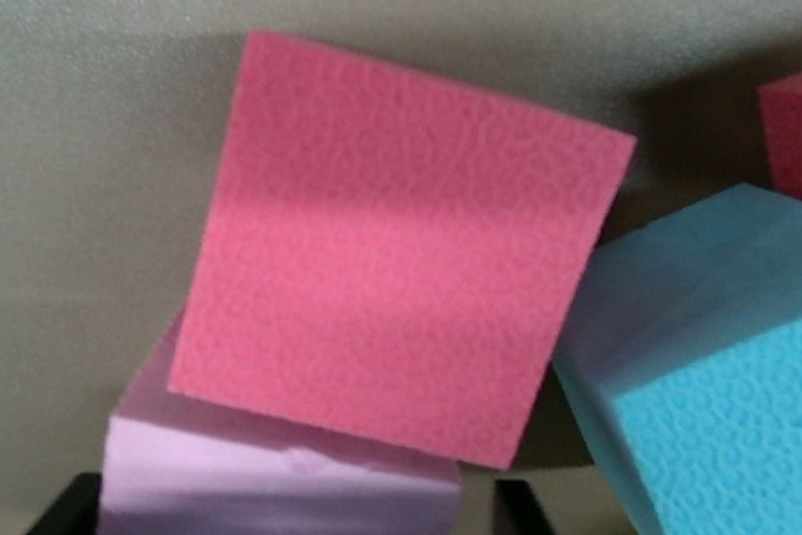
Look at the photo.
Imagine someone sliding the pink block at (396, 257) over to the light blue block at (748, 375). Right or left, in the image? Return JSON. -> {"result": "right"}
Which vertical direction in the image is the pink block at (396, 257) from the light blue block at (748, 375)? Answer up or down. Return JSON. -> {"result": "up"}
